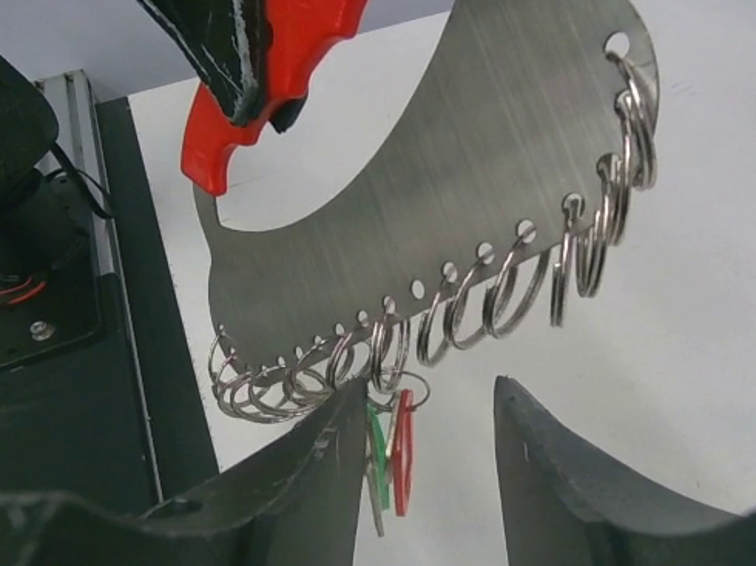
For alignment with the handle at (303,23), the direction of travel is left.
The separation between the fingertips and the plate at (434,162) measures 5.8 centimetres.
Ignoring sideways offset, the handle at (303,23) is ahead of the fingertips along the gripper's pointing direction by 5.5 centimetres.
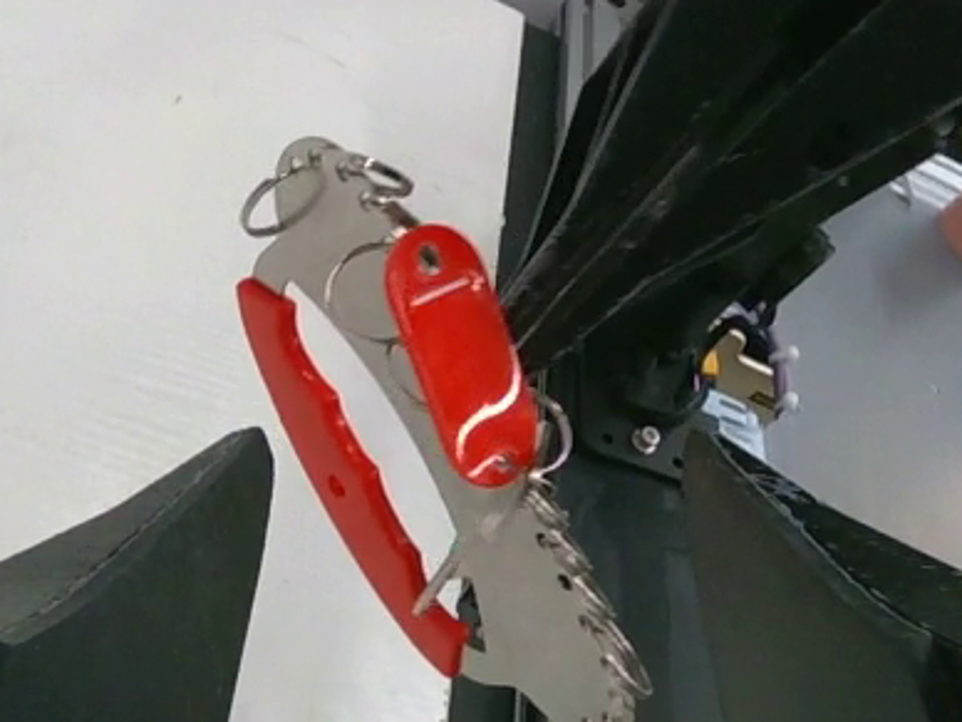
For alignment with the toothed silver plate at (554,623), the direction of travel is right.
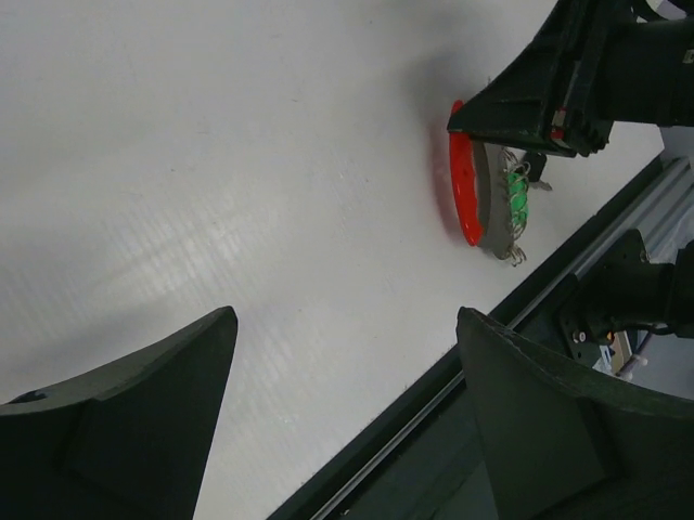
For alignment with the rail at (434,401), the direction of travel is right.
